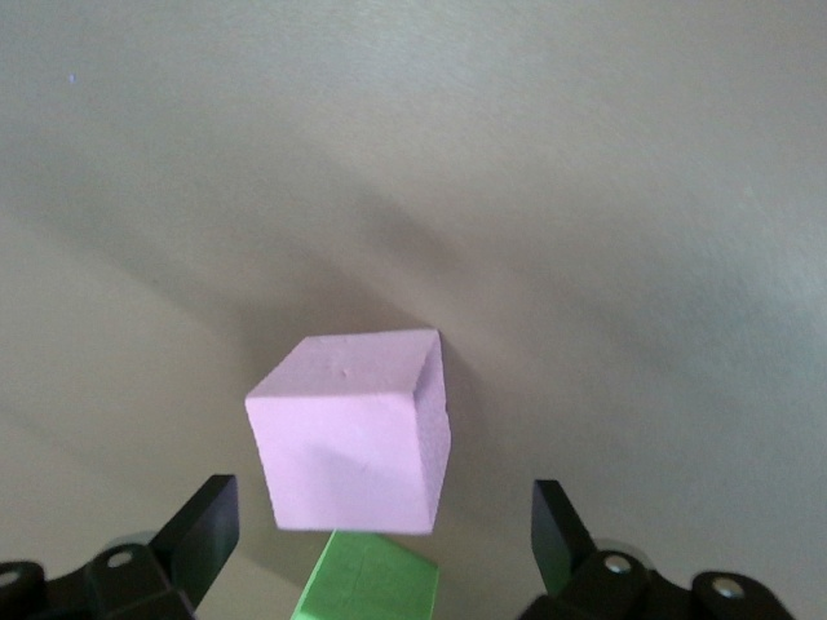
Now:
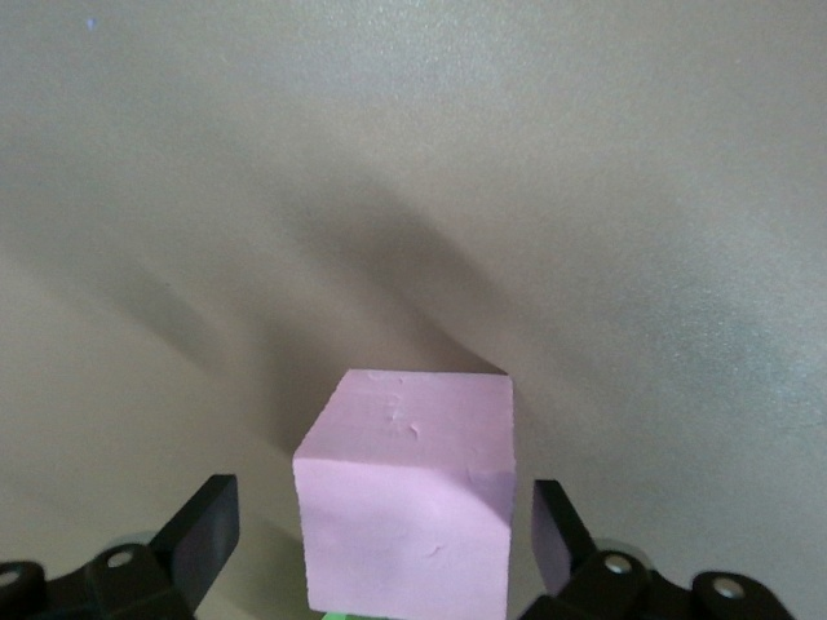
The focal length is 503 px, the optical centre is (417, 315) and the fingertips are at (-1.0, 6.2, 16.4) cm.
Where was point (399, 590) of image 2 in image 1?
[343, 502]
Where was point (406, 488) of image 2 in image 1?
[333, 415]
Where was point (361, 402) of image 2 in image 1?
[309, 358]
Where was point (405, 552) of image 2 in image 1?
[342, 470]
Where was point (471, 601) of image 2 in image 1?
[398, 507]
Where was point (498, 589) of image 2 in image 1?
[417, 495]
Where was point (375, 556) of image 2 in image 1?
[320, 475]
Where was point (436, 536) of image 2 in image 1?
[363, 454]
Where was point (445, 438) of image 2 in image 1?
[366, 375]
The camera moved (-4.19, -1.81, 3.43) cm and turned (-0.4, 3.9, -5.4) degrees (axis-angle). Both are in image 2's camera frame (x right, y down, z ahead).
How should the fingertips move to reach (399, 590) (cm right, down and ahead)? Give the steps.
In image 1: (343, 502)
Lens distortion: small
Corrected for the turn = (343, 502) rotated by (0.4, -3.9, 5.4) degrees = (290, 491)
Shift in x = 290 - 399 = -109 px
Pixels from centre = 290 - 417 = -127 px
Depth = (focal length · move right - pixels from centre · move ahead) / shift = (503 · (-4.19) - (-127) · 3.43) / (-109) = (-2107.57 - (-435.61)) / (-109) = -1671.96 / (-109) = 15.3 cm
Right of the camera = (x - centre x) · depth / focal length = (399 - 417) · 15.3 / 503 = -0.5 cm
Down from the camera = (y - centre y) · depth / focal length = (590 - 315) · 15.3 / 503 = 8.4 cm
From the fingertips = (right, down, depth) - fingertips = (-0.5, 8.4, 15.3) - (-1.0, 6.2, 16.4) = (0.5, 2.2, -1.1) cm
Between the fingers? no
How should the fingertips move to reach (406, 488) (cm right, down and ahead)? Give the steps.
In image 1: (333, 415)
Lens distortion: small
Corrected for the turn = (333, 415) rotated by (0.4, -3.9, 5.4) degrees = (288, 403)
Shift in x = 288 - 406 = -118 px
Pixels from centre = 288 - 417 = -129 px
Depth = (focal length · move right - pixels from centre · move ahead) / shift = (503 · (-4.19) - (-129) · 3.43) / (-118) = (-2107.57 - (-442.47)) / (-118) = -1665.1 / (-118) = 14.1 cm
Right of the camera = (x - centre x) · depth / focal length = (406 - 417) · 14.1 / 503 = -0.3 cm
Down from the camera = (y - centre y) · depth / focal length = (488 - 315) · 14.1 / 503 = 4.8 cm
From the fingertips = (right, down, depth) - fingertips = (-0.3, 4.8, 14.1) - (-1.0, 6.2, 16.4) = (0.7, -1.4, -2.3) cm
Between the fingers? maybe
